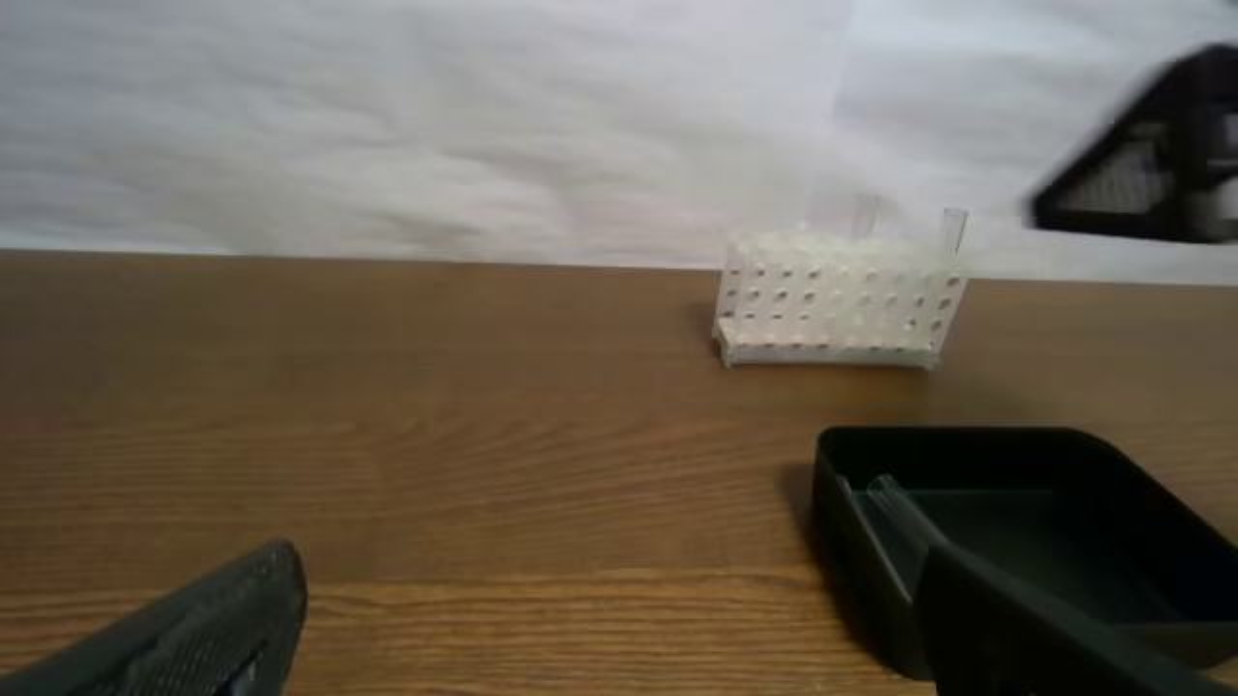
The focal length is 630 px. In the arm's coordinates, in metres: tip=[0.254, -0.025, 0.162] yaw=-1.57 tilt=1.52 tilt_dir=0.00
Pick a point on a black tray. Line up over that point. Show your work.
Black tray: pixel (1033, 493)
Going straight down, the gripper lands: below the picture
Offset right in the picture: about 0.269 m
Offset up in the picture: about 0.230 m
Picture right, in the arm's axes = (cos(yaw), sin(yaw)) = (cos(-1.57), sin(-1.57)) = (0.001, -1.000)
Picture up, in the arm's axes = (-sin(yaw), cos(yaw)) = (1.000, 0.001)
Move = offset right * picture right + offset up * picture up = 0.269 * (0.001, -1.000) + 0.230 * (1.000, 0.001) = (0.230, -0.269) m
Target = tip + move = (0.254, -0.025) + (0.230, -0.269) = (0.484, -0.294) m
Length of the move = sqrt(0.230^2 + (-0.269)^2) = 0.354 m
Lined up already (within 0.02 m)? 0.354 >= 0.02, so no
